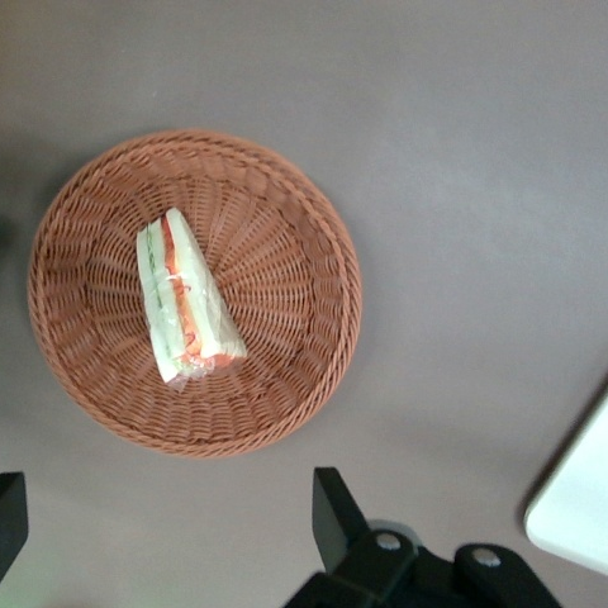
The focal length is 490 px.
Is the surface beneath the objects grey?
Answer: Yes, it is grey.
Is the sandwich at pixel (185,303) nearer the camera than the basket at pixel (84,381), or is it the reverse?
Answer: The sandwich
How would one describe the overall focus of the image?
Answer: Slightly soft.
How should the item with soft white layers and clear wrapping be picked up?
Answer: It should be gripped gently by its sides so that the soft layers are not crushed.
